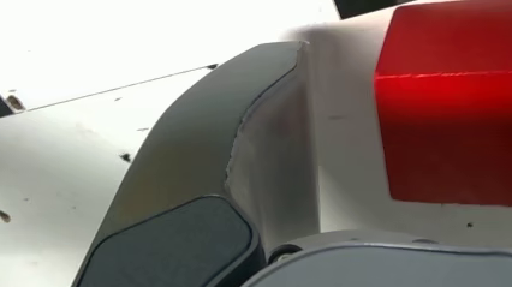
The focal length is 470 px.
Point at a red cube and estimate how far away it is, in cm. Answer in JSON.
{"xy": [470, 77], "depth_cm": 9.8}
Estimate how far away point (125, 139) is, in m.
0.208
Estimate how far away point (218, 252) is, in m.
0.066
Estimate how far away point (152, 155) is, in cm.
8.5
